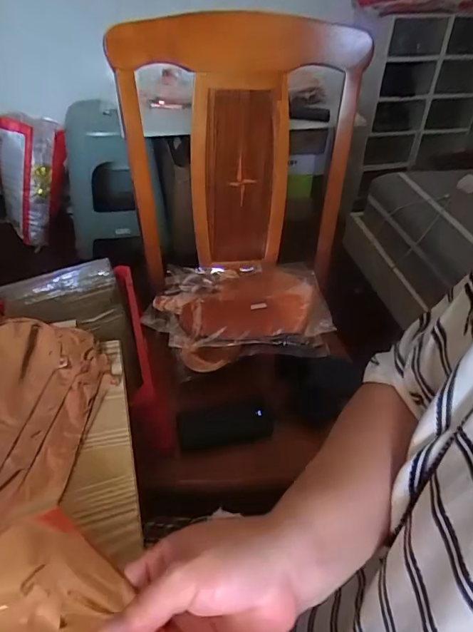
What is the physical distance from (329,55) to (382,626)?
93.3cm

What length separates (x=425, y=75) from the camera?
2.265 metres

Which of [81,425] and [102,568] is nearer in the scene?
[102,568]

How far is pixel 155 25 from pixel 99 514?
0.748 metres

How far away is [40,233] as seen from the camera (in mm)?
1906

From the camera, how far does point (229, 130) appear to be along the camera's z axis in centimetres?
86.5

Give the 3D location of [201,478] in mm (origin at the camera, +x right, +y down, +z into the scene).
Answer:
(-54, 247, 703)

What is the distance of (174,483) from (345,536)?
0.451 meters

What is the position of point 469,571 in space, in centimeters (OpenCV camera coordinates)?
(11.0, 12.0, 21.7)

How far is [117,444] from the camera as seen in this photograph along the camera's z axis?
38.9 centimetres

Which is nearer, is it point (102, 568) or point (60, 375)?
point (102, 568)

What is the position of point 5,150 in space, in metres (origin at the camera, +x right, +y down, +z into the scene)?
(-0.947, -0.678, 1.892)

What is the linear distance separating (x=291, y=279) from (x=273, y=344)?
0.209 m

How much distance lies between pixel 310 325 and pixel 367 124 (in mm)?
1705

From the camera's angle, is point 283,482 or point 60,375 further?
point 283,482

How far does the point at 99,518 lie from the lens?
0.341m

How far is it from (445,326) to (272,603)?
0.657 feet

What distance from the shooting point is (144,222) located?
1.102m

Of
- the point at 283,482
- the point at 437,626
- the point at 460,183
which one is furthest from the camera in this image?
the point at 460,183

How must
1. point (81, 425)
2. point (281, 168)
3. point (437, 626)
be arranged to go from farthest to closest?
point (281, 168), point (81, 425), point (437, 626)

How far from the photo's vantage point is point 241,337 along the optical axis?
826 mm

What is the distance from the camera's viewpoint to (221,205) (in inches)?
39.45

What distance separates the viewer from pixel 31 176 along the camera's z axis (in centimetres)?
192.6
